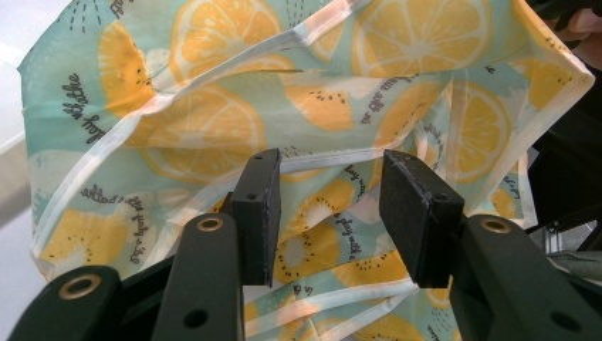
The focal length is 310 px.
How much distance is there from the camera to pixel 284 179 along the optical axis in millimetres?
140

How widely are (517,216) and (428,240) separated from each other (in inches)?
5.28

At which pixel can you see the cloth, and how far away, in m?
(213, 121), 0.131 m

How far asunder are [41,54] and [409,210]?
0.398ft

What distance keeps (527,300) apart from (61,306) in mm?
78

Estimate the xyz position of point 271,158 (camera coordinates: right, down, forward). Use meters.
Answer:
(-0.010, -0.004, 0.106)

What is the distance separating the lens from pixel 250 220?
78 millimetres

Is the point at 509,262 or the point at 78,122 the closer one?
the point at 509,262

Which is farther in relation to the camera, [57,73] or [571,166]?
[571,166]

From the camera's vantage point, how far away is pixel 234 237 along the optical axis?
0.07 metres

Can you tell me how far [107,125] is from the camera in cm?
10.2

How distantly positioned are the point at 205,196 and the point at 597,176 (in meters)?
0.46

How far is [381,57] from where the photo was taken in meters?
0.14

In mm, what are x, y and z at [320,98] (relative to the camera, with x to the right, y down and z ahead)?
(9, -32, 139)

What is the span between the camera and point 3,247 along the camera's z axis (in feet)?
0.55

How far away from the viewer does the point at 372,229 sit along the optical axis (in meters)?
0.17

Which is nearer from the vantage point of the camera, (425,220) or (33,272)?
(425,220)

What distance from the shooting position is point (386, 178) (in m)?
0.11
